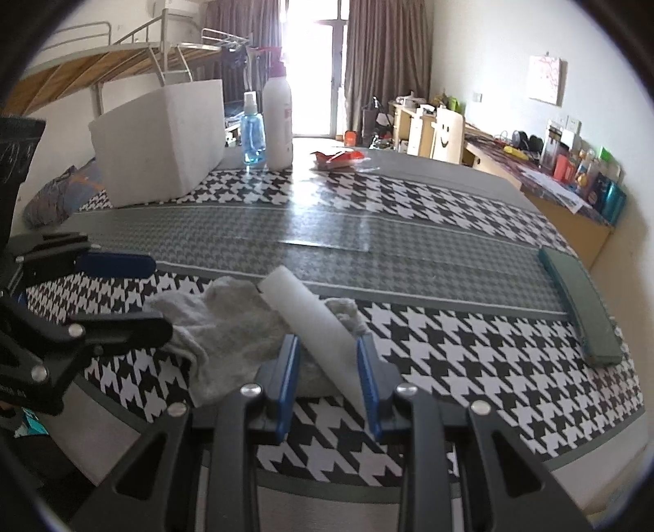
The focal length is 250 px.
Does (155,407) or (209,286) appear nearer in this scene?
(155,407)

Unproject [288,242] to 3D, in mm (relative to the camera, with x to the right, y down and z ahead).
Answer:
(-34, -31, 215)

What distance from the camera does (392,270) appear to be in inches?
7.57

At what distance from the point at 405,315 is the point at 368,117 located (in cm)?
323.7

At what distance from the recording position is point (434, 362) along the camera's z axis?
0.134m

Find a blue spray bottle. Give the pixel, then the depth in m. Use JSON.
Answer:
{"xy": [252, 131], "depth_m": 0.345}

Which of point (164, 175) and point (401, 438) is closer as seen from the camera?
point (401, 438)

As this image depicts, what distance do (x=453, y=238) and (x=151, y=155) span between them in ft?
1.244

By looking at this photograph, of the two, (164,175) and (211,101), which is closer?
(164,175)

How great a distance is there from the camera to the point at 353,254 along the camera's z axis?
204 mm

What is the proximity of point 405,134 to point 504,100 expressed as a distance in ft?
3.908

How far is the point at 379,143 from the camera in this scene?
7.225ft

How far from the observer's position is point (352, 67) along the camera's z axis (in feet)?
8.250

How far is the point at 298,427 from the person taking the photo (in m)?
0.107

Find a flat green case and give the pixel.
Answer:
(581,303)

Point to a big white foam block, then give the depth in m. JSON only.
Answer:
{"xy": [160, 135], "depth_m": 0.223}

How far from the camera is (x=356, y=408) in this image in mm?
114

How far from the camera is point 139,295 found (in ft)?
0.537

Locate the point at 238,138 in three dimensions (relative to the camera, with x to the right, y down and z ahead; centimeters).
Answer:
(-120.7, -188.1, 284.3)

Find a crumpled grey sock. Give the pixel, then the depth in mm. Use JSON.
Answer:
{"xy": [229, 323], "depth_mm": 138}

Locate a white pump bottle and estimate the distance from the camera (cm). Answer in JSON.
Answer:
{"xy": [278, 119], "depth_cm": 29.4}

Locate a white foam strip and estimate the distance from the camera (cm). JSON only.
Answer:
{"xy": [311, 323], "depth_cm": 12.7}

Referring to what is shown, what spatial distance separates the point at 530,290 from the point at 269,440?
0.241 metres
